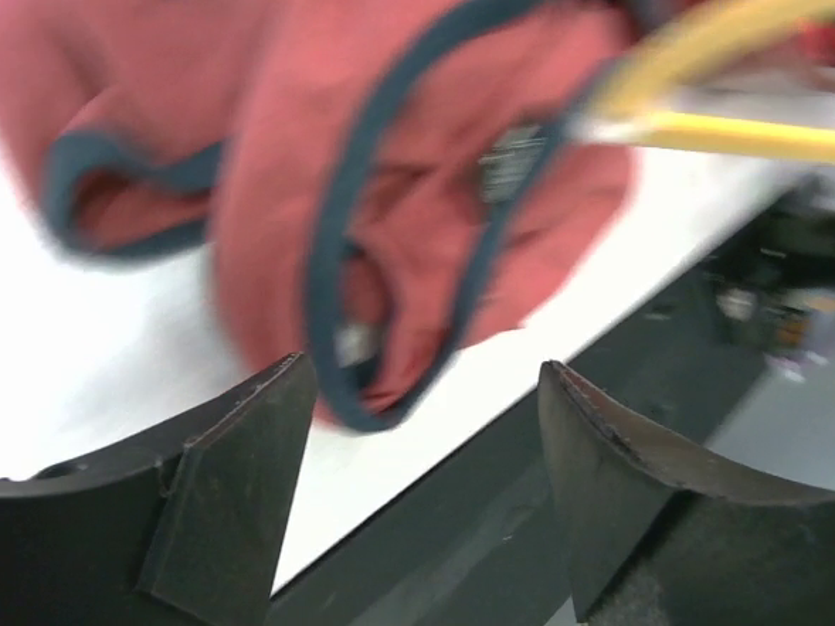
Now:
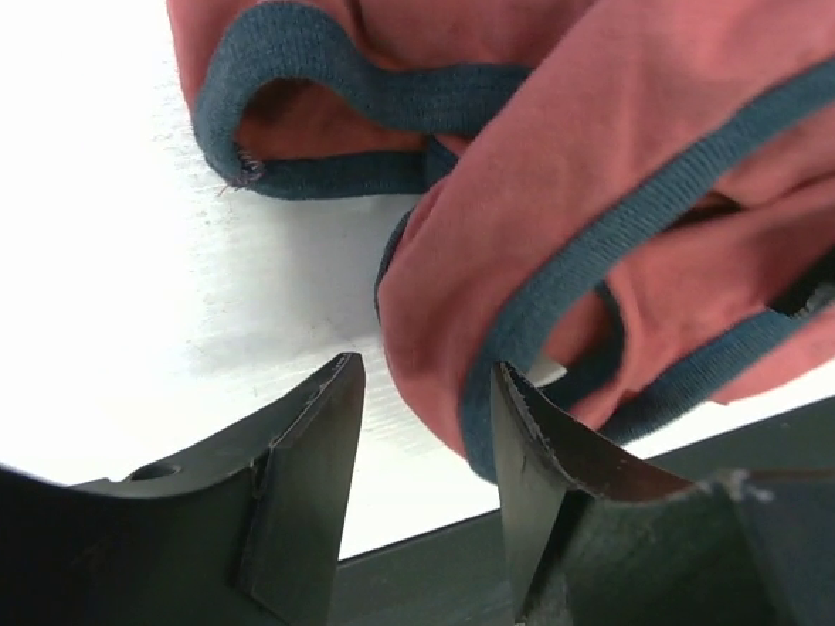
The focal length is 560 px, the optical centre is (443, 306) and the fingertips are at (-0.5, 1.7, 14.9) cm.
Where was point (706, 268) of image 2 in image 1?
[433, 219]
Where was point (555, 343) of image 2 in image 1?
[357, 309]
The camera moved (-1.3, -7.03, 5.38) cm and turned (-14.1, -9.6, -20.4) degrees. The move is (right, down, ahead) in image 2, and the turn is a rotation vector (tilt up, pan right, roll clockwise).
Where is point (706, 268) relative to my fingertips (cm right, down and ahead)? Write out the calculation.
In image 1: (433, 219)
Lens distortion: small
Corrected for the turn = (433, 219) rotated by (14.1, 9.6, 20.4) degrees = (589, 89)
Disparity in y = 89 - 268 = -179 px
Pixels from centre = 89 - 306 = -217 px
Depth = (focal length * move down - pixels from centre * move ahead) / disparity = (560 * (-7.03) - (-217) * 5.38) / (-179) = (-3936.8 - (-1167.46)) / (-179) = -2769.34 / (-179) = 15.5 cm
Right of the camera = (x - centre x) * depth / focal length = (706 - 443) * 15.5 / 560 = 7.3 cm
Down from the camera = (y - centre y) * depth / focal length = (268 - 306) * 15.5 / 560 = -1.1 cm
From the fingertips = (right, down, depth) - fingertips = (7.3, -1.1, 15.5) - (-0.5, 1.7, 14.9) = (7.8, -2.8, 0.6) cm
Is that point where the fingertips would close? no
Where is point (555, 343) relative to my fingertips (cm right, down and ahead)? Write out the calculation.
In image 1: (357, 309)
Lens distortion: small
Corrected for the turn = (357, 309) rotated by (14.1, 9.6, 20.4) degrees = (478, 157)
Disparity in y = 157 - 343 = -186 px
Pixels from centre = 157 - 306 = -149 px
Depth = (focal length * move down - pixels from centre * move ahead) / disparity = (560 * (-7.03) - (-149) * 5.38) / (-186) = (-3936.8 - (-801.62)) / (-186) = -3135.18 / (-186) = 16.9 cm
Right of the camera = (x - centre x) * depth / focal length = (555 - 443) * 16.9 / 560 = 3.4 cm
Down from the camera = (y - centre y) * depth / focal length = (343 - 306) * 16.9 / 560 = 1.1 cm
From the fingertips = (right, down, depth) - fingertips = (3.4, 1.1, 16.9) - (-0.5, 1.7, 14.9) = (3.9, -0.6, 2.0) cm
Is that point where the fingertips would close? no
